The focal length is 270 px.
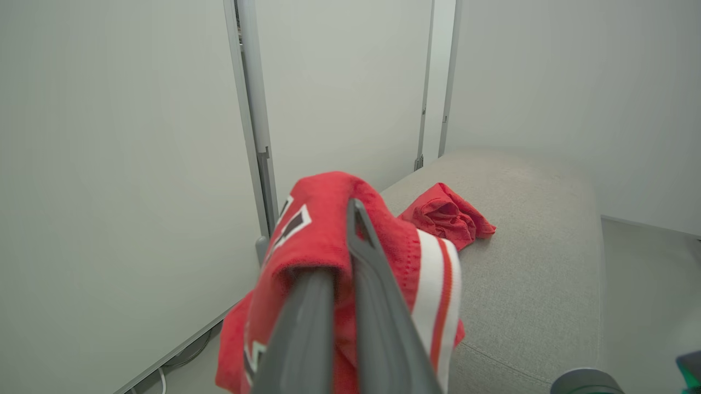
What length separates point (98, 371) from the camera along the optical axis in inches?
20.29

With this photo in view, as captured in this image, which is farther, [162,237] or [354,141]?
[354,141]

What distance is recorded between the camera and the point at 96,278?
19.10 inches

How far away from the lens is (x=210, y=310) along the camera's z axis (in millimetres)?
709

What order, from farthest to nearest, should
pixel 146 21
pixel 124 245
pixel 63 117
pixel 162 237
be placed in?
pixel 162 237 > pixel 124 245 > pixel 146 21 > pixel 63 117

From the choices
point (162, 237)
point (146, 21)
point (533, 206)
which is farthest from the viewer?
point (533, 206)

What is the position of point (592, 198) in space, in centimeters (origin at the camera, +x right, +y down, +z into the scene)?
(73.3, 3.1, 78.2)

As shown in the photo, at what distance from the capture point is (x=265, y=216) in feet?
2.623

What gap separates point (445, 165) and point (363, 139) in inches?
13.32

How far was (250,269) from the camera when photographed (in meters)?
0.792

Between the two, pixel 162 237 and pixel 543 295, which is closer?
pixel 543 295

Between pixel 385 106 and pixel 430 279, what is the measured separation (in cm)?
115.4

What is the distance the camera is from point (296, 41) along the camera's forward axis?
716mm

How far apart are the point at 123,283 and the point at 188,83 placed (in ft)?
1.409

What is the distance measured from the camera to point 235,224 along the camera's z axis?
715mm

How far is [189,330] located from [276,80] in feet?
2.256

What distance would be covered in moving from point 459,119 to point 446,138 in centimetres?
12.6

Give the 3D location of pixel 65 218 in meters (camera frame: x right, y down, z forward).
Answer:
(-0.482, 0.051, 0.430)

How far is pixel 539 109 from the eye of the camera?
45.99 inches

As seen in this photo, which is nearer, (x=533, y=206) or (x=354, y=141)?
(x=533, y=206)

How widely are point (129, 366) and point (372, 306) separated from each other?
0.800 meters

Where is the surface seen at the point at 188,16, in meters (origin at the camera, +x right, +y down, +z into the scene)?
(-0.315, -0.336, 0.506)

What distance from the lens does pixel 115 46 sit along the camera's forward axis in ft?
1.419
